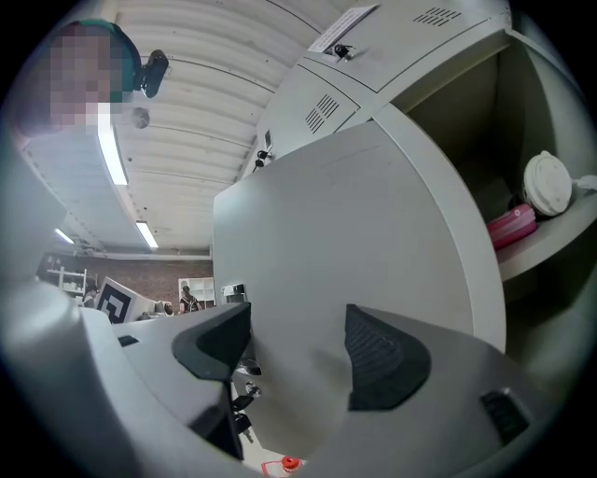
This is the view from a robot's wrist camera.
Guess how far the surface at (205, 265) is from the lens. Tell me briefly.
Its depth is about 386.8 centimetres.
Compute the depth of the surface at (239, 342) in camera coordinates. Tell me briefly.
Its depth is about 7.0 centimetres.
What's the additional depth of the surface at (171, 282) compared with the surface at (312, 153)? Tell me briefly.
The surface at (171, 282) is farther by 298.0 centimetres.
closer to camera: the surface at (210, 225) or the surface at (365, 303)? Tell me briefly.
The surface at (365, 303) is nearer.
Say the depth of the surface at (330, 238). Tell me briefly.
About 11.3 centimetres.
